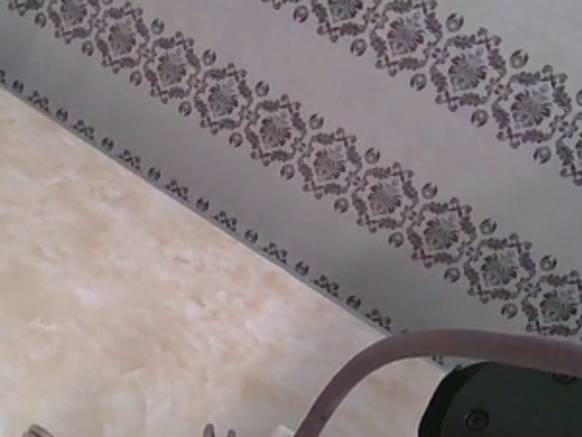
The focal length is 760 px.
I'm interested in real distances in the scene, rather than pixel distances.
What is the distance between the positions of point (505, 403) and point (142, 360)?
29.9 centimetres

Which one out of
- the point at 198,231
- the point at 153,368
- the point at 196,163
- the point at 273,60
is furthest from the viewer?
the point at 196,163

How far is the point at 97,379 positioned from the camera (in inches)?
17.37

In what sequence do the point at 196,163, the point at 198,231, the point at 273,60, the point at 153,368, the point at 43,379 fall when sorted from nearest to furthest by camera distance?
the point at 43,379 → the point at 153,368 → the point at 198,231 → the point at 273,60 → the point at 196,163

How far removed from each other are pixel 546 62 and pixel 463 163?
10.3 centimetres

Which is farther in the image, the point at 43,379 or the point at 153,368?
the point at 153,368

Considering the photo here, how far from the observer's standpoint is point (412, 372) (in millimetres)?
627

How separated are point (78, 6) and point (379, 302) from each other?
1.363 ft

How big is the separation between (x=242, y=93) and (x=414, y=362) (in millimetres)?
291

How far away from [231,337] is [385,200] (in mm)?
236

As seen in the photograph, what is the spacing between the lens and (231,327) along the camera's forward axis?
0.555m

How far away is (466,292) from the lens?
71.8 centimetres

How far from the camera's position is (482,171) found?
68.2 cm

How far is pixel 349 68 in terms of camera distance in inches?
27.17

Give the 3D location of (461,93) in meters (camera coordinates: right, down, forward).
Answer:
(0.141, -0.104, 0.669)

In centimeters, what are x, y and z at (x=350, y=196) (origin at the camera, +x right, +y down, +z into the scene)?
(5.4, -2.0, 72.5)

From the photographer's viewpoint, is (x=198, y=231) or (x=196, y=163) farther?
(x=196, y=163)

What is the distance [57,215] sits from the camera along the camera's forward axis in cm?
56.5

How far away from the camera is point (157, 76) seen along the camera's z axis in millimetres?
745

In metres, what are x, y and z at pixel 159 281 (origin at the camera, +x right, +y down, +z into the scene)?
(-0.098, 0.047, 0.559)

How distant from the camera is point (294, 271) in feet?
2.508

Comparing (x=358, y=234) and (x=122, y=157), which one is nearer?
(x=358, y=234)

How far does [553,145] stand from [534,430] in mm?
484
